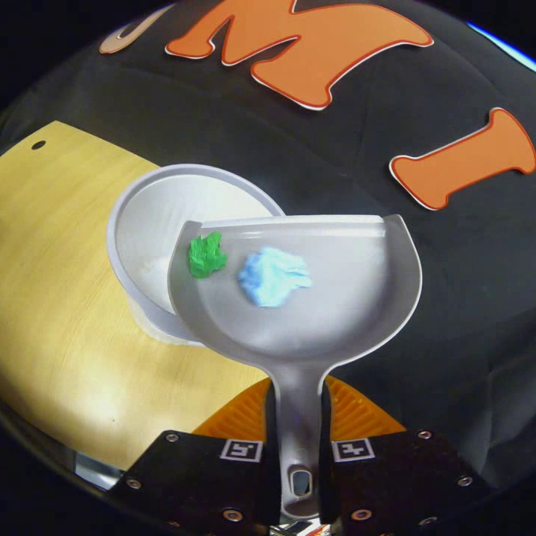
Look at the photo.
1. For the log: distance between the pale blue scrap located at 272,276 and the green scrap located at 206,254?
About 0.052 m.
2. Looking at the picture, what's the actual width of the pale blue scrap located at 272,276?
About 0.050 m.
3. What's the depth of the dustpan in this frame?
About 0.164 m.
